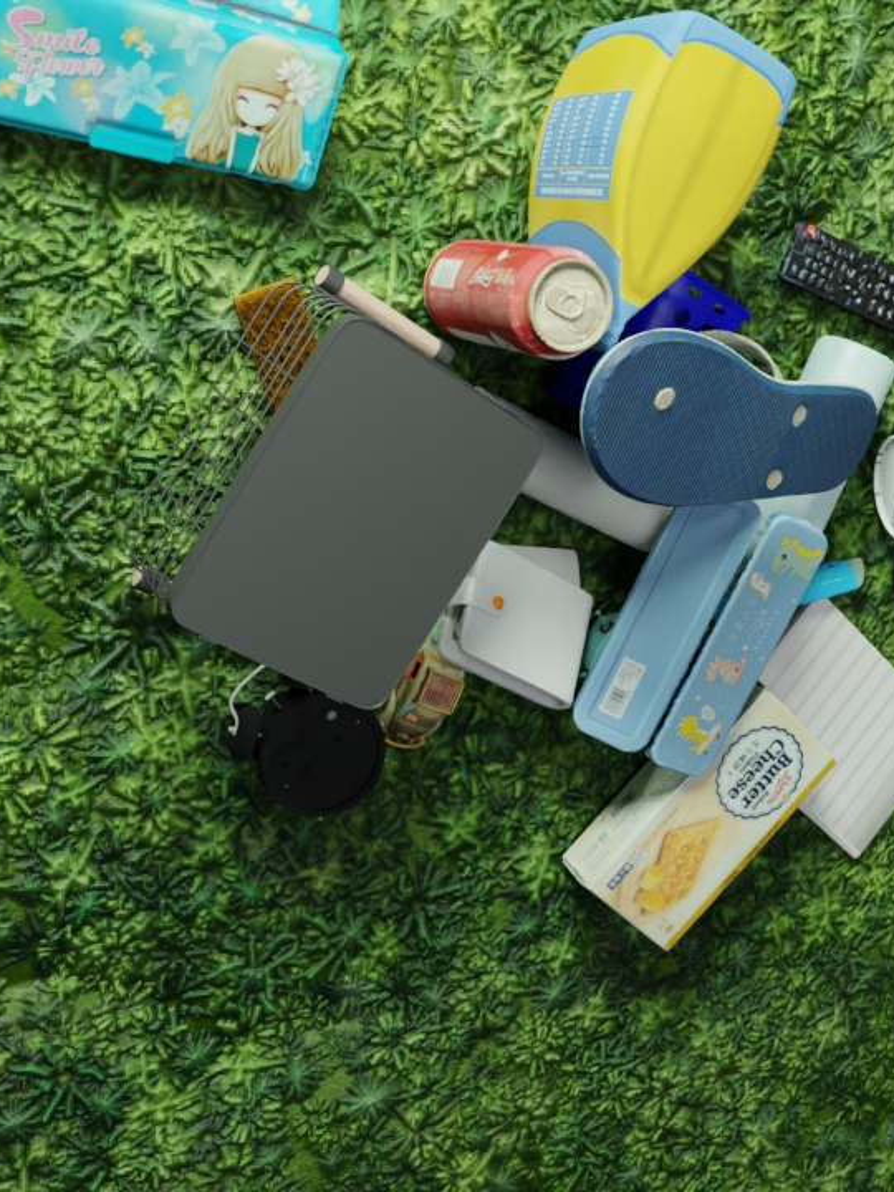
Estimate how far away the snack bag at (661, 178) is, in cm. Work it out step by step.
Edges: (775, 57), (603, 344)
Actual size: about 21.7 cm
Apparent size = sqrt((775 - 603)^2 + (344 - 57)^2) = 335 px
Focal length: about 1520 px
Depth = focal length * actual size / apparent size = 1520 * 21.7 / 335 = 98.5 cm
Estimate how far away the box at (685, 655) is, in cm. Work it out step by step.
Edges: (755, 504), (626, 751)
Actual size: about 20.2 cm
Apparent size = sqrt((755 - 626)^2 + (751 - 504)^2) = 279 px
Depth = focal length * actual size / apparent size = 1520 * 20.2 / 279 = 110.1 cm
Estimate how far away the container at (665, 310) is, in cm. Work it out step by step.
Edges: (548, 395), (739, 304)
Actual size: about 14.8 cm
Apparent size = sqrt((739 - 548)^2 + (395 - 304)^2) = 212 px
Depth = focal length * actual size / apparent size = 1520 * 14.8 / 212 = 106.1 cm
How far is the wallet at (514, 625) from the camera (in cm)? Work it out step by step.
Edges: (567, 550), (536, 704)
Actual size: about 11.3 cm
Apparent size = sqrt((567 - 536)^2 + (704 - 550)^2) = 157 px
Depth = focal length * actual size / apparent size = 1520 * 11.3 / 157 = 109.4 cm
